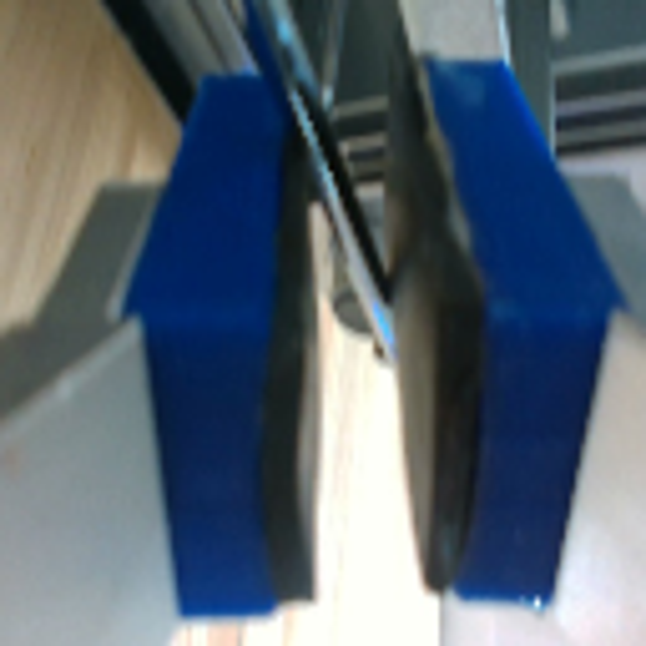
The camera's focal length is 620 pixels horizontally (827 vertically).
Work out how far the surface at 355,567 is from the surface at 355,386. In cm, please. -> about 8 cm
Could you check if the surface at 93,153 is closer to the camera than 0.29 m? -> yes
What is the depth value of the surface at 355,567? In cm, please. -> about 37 cm
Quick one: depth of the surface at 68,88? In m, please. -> about 0.16 m
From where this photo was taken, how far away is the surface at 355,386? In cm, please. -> about 38 cm
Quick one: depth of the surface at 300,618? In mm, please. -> about 300 mm
